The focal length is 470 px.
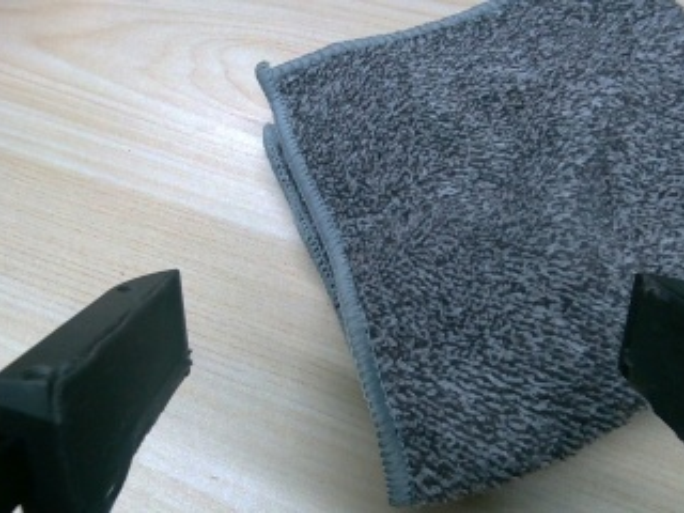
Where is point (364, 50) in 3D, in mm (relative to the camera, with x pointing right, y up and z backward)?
(8, 71, -160)

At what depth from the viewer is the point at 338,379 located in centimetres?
14.3

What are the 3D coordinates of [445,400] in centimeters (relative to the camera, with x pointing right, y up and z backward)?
(2.4, -3.3, -10.7)

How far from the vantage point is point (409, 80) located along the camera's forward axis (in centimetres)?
15.5

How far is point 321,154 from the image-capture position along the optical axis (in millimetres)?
151

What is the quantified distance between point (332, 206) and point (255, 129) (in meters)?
0.056

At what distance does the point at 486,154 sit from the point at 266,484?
0.119 m

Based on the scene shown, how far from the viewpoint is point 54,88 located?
0.199 metres

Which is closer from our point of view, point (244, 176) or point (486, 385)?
point (486, 385)

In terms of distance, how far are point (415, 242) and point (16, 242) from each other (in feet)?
0.482

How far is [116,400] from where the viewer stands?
0.069 meters

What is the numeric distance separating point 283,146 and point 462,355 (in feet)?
0.297

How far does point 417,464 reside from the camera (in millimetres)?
102

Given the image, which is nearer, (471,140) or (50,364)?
(50,364)

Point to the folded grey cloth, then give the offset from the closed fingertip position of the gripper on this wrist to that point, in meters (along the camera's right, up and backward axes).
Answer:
(550, 214), offset (0.043, 0.018, -0.012)

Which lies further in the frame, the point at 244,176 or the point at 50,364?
the point at 244,176

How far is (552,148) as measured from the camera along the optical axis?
135mm

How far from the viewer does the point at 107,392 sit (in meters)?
0.067
